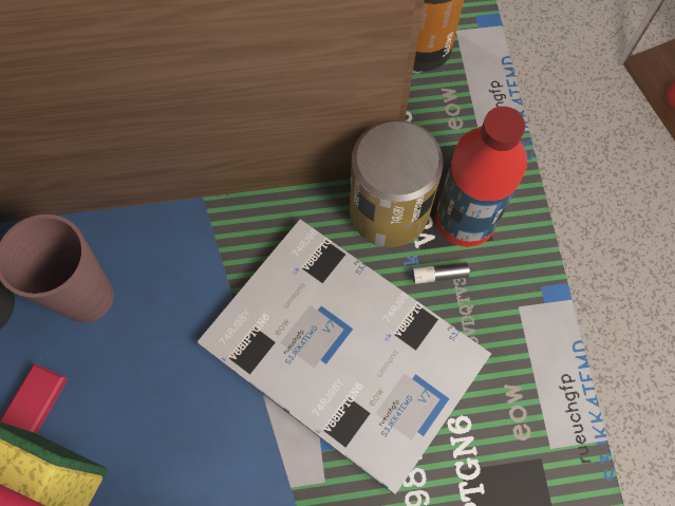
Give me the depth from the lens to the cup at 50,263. 626 mm
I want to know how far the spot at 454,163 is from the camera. 576 mm
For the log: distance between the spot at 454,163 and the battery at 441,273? 120 mm
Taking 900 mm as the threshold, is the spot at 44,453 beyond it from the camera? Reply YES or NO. NO
